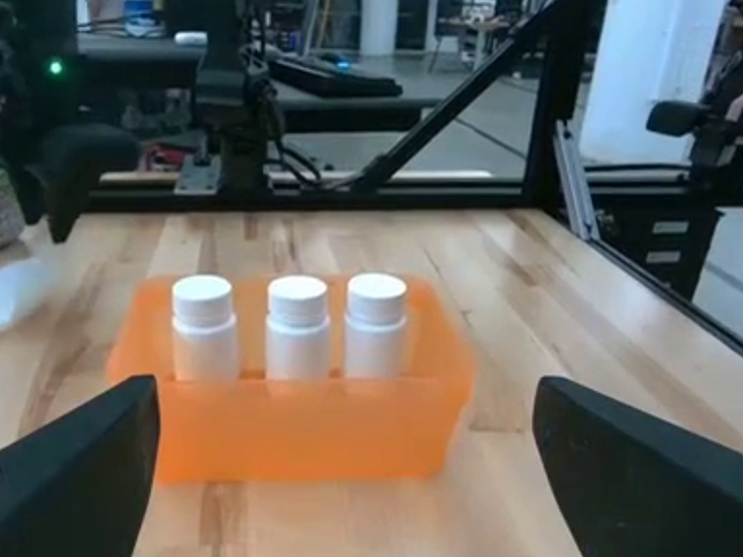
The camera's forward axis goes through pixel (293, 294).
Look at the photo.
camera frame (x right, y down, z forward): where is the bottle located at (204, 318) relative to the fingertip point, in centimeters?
(-5.9, -0.6, 23.4)
